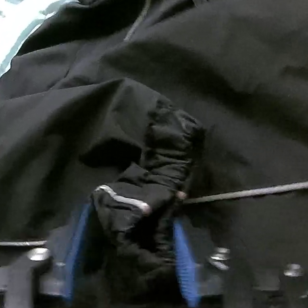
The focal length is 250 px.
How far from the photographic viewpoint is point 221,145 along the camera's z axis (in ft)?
0.440

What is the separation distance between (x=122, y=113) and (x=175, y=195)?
5.0 cm

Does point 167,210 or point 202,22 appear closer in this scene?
point 167,210

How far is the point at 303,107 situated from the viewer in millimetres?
114

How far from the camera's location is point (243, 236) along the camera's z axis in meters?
0.125

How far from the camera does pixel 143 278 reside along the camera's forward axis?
9.6 cm

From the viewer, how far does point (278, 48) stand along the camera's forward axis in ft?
0.395

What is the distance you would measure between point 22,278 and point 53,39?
0.191 meters

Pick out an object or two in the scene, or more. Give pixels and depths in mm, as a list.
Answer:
- gathered sleeve cuff (170, 150): 111 mm

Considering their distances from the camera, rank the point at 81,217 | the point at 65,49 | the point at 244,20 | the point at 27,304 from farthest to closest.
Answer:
the point at 65,49 > the point at 244,20 > the point at 81,217 > the point at 27,304

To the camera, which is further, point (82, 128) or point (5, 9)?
point (5, 9)

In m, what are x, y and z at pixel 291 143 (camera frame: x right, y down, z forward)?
(0.073, -0.005, 0.117)

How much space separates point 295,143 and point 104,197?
0.101 meters

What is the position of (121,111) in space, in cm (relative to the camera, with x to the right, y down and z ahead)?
(-1.7, -2.2, 12.6)

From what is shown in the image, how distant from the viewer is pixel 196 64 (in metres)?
0.139

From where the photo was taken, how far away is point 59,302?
62mm

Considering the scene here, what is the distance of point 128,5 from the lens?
0.161 metres

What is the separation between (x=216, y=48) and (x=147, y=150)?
0.250 feet
